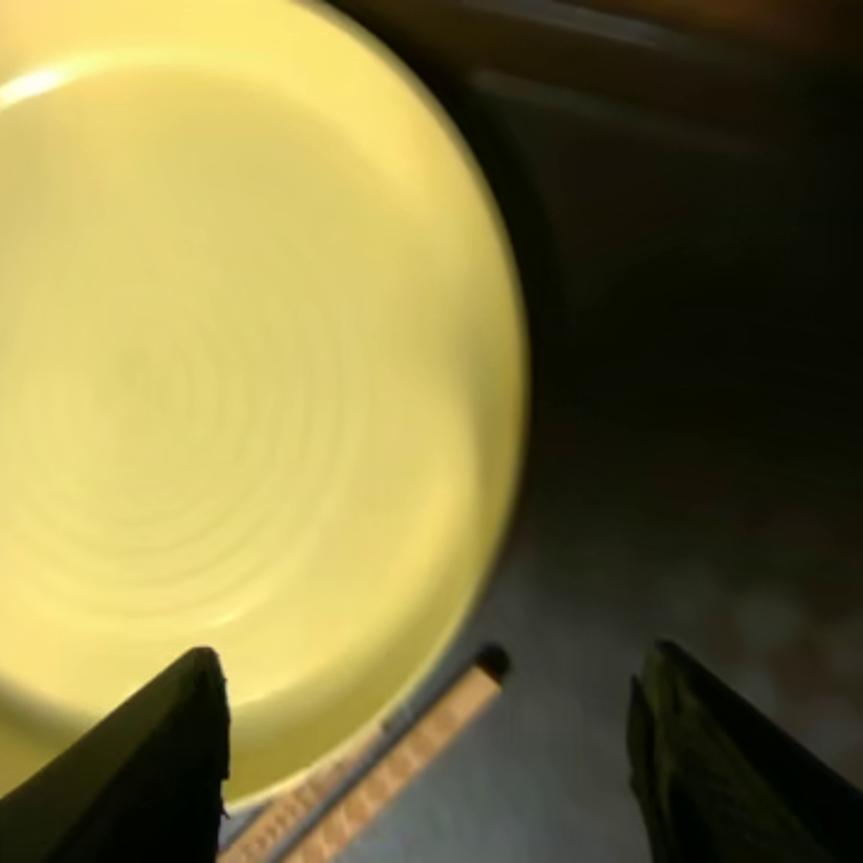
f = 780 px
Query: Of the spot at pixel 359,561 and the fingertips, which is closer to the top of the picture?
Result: The spot at pixel 359,561 is closer to the top edge than the fingertips.
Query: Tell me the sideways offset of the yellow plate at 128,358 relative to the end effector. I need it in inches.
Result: Maybe 2.6 in to the left.
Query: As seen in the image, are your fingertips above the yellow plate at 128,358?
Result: No.
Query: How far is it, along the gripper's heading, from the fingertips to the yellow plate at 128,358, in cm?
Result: 9.5 cm.
